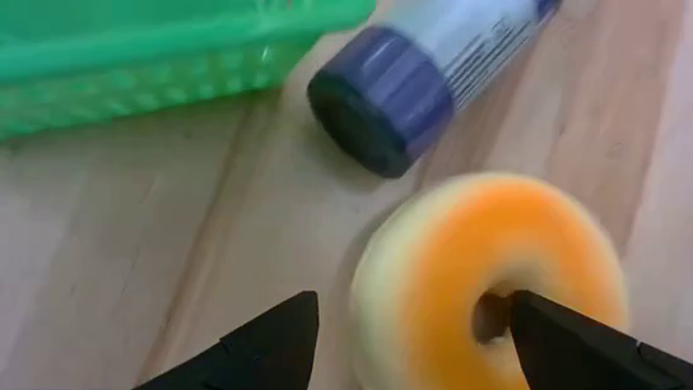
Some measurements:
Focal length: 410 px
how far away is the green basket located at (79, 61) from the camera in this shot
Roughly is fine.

Approximately 6 centimetres.

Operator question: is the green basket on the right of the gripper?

No.

